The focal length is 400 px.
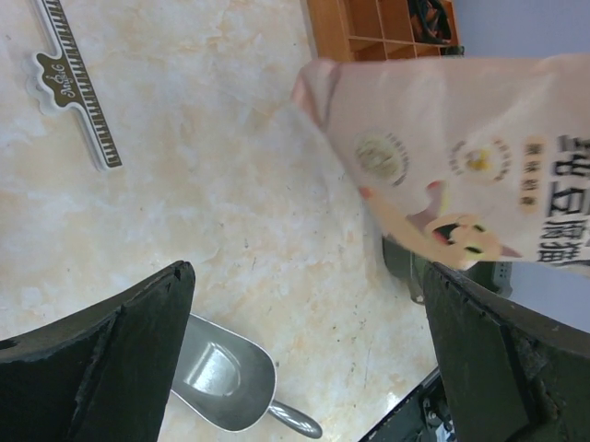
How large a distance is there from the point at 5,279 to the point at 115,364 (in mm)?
264

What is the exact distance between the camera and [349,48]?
19.74 inches

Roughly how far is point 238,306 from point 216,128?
18.9cm

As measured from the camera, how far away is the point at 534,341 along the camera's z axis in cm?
7.7

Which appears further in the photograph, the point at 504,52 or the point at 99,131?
the point at 504,52

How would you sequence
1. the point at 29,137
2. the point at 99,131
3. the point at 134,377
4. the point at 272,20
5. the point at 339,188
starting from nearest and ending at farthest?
the point at 134,377, the point at 29,137, the point at 99,131, the point at 272,20, the point at 339,188

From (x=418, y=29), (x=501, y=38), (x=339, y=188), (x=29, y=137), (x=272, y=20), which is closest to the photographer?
(x=29, y=137)

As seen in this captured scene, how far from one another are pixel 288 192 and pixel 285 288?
0.114m

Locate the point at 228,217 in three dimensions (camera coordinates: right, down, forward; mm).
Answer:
(-70, -3, 425)

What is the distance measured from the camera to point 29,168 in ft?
1.006

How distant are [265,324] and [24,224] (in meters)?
0.253

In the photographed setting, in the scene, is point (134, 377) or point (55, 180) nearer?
point (134, 377)

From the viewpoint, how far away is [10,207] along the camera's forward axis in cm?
29.8

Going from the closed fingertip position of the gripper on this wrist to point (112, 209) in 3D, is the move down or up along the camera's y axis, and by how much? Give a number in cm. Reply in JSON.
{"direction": "up", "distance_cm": 2.9}

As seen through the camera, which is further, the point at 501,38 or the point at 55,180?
the point at 501,38

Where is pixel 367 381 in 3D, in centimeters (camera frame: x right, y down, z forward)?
(10.4, 23.0, 56.5)

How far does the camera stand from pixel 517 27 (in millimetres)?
787

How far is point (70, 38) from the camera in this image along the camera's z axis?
12.83 inches

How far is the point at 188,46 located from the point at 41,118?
158 mm

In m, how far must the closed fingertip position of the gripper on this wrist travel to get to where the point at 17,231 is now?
0.260

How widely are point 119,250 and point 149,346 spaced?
26.3 cm

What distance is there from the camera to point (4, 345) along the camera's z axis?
0.256 ft

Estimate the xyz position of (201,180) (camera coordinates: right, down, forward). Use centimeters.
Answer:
(-9.4, -4.1, 40.6)

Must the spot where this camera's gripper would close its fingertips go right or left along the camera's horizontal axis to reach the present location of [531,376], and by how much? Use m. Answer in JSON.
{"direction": "right", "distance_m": 0.042}

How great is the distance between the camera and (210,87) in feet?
1.371

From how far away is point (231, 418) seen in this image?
0.381 m

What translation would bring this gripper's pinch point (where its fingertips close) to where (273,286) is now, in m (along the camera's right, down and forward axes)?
(-0.029, 0.056, 0.311)
